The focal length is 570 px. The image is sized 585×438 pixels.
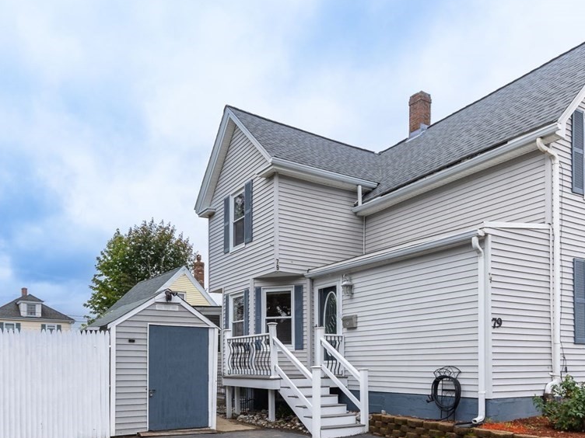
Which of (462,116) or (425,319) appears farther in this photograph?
(462,116)

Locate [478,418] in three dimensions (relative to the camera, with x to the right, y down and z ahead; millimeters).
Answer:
(3056, 3289, 9213)

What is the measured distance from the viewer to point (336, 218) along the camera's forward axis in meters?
15.2

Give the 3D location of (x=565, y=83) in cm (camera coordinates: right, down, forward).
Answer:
(573, -286, 1163)

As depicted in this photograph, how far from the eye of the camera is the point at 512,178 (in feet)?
36.2

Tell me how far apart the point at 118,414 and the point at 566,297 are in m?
8.64

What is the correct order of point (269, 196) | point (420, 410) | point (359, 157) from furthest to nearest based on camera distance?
1. point (359, 157)
2. point (269, 196)
3. point (420, 410)

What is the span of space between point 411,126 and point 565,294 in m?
10.6

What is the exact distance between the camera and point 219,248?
17.8 m

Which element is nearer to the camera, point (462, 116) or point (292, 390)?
point (292, 390)

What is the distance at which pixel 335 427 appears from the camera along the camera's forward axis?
34.9 ft

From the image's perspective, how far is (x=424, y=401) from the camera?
34.8 feet

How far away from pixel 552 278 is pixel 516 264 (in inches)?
37.4

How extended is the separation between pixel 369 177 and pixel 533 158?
5890mm

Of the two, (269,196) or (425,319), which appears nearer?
(425,319)

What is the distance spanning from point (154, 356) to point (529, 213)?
305 inches

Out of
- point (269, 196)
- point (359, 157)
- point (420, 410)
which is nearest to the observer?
point (420, 410)

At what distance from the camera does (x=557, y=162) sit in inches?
403

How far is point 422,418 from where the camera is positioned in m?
10.5

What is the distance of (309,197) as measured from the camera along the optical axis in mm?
14722

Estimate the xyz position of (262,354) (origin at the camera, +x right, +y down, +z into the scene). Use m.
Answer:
(-0.68, 3.12, 13.14)

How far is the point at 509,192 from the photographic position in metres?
11.1

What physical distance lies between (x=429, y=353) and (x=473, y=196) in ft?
11.6
